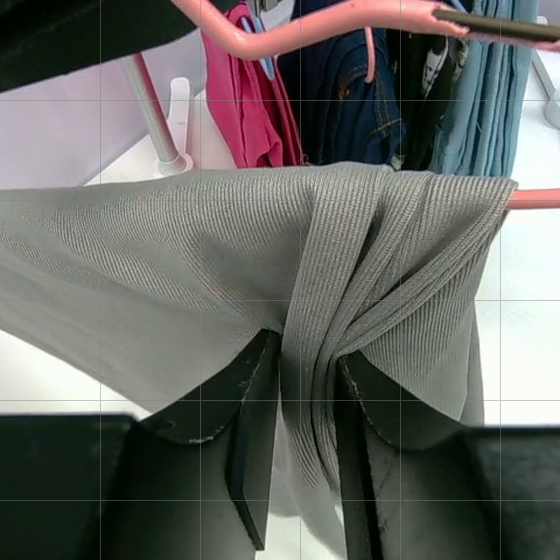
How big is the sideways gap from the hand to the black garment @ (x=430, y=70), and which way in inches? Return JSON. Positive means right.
{"right_in": 4.1}
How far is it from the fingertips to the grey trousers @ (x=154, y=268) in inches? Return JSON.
{"result_in": 2.0}
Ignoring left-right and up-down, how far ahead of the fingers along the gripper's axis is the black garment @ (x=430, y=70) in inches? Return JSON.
{"result_in": 11.7}
